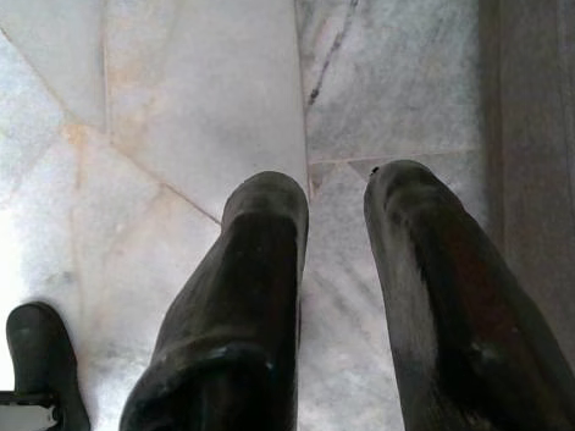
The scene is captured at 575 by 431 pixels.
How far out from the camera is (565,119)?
0.33 metres

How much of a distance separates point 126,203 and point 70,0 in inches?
10.59

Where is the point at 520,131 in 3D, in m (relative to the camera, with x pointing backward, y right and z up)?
(-0.382, 0.183, 0.066)

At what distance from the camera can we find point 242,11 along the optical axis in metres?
0.67

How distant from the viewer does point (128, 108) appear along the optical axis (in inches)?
26.08

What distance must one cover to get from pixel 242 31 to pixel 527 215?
45.1 cm

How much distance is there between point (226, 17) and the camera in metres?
0.67

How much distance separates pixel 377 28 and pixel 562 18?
36.9 centimetres

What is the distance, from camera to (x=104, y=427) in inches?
25.26

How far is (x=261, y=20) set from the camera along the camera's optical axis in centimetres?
66.9

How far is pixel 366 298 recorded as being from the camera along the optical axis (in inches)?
25.67

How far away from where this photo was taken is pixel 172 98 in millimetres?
662

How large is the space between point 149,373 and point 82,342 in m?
0.63

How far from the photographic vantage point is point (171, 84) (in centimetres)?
66.3

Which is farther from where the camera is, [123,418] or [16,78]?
[16,78]

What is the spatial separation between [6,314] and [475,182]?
63.2 cm

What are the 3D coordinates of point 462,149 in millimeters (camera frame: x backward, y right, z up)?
(-658, 234, 88)

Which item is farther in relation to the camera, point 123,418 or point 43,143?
point 43,143

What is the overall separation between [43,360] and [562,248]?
597 millimetres

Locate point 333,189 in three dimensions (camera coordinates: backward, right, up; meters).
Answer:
(-0.657, 0.061, 0.033)
